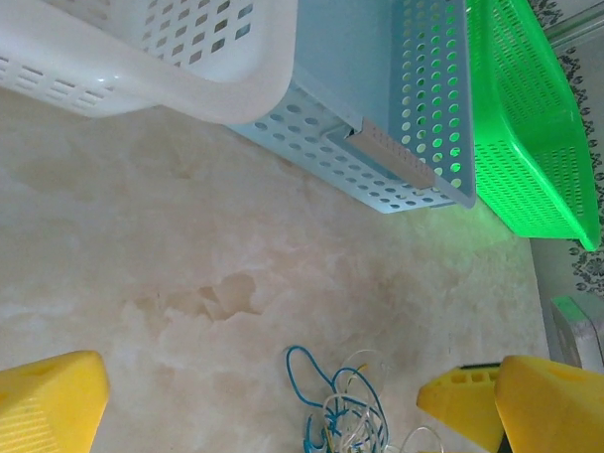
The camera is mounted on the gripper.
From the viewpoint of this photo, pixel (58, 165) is seven inches away.
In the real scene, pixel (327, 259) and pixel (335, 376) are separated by three inches, point to point.
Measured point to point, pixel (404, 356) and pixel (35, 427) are twelve inches apart.
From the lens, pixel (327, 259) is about twelve inches away.
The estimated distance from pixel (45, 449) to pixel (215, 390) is six inches.
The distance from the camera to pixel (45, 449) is three inches.
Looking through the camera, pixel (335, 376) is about eleven inches away.
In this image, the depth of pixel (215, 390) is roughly eight inches.
